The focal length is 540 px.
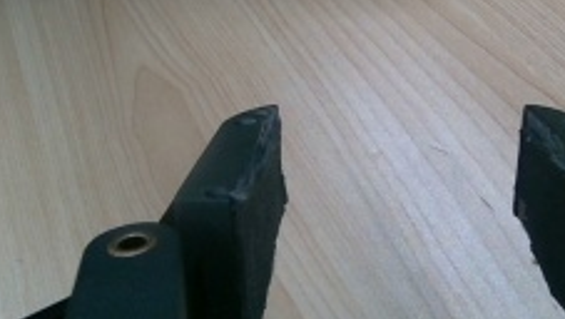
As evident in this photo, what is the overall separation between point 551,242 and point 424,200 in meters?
0.089

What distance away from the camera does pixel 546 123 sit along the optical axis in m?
0.089

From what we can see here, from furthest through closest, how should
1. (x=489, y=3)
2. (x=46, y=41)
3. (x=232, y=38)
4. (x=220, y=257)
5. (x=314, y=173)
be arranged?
1. (x=46, y=41)
2. (x=232, y=38)
3. (x=489, y=3)
4. (x=314, y=173)
5. (x=220, y=257)

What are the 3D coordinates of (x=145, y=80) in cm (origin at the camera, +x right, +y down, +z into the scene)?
(-5.6, -3.3, 23.3)

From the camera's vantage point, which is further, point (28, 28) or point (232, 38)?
point (28, 28)

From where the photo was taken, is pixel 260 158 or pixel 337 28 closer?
pixel 260 158

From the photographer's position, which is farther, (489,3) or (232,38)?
(232,38)

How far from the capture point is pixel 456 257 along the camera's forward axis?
0.164 meters

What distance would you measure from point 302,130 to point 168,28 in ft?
0.287

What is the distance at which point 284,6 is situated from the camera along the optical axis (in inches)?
9.35

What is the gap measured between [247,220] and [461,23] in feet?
0.551

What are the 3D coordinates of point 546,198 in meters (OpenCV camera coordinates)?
(0.045, 0.007, 0.088)

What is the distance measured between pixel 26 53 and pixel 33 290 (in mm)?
116

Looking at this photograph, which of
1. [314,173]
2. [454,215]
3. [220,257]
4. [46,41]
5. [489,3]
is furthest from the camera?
[46,41]

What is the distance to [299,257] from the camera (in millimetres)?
177

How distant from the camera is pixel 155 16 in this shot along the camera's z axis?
0.829 ft

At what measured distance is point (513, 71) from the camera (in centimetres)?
19.3

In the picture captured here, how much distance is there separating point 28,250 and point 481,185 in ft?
0.515

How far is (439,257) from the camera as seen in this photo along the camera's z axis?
165 millimetres

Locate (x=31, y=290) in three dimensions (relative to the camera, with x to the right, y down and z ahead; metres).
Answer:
(-0.082, 0.043, 0.195)

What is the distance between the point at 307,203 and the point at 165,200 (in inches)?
2.02

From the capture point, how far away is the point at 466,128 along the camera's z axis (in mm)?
186

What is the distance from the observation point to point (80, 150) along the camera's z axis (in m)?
0.221
